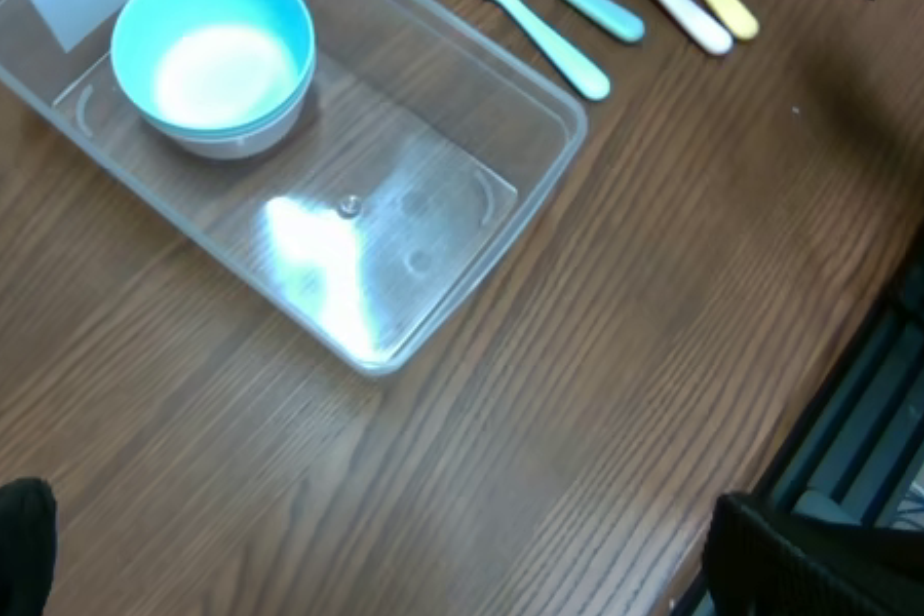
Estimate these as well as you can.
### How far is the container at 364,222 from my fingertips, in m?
0.347 m.

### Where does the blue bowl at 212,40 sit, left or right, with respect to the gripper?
Left.

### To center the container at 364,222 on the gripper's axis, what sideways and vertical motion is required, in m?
0.011 m left / 0.088 m down.

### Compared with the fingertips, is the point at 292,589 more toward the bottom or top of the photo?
Bottom.

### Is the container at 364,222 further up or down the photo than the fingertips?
Up.

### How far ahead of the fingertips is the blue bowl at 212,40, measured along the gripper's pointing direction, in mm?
401 mm.

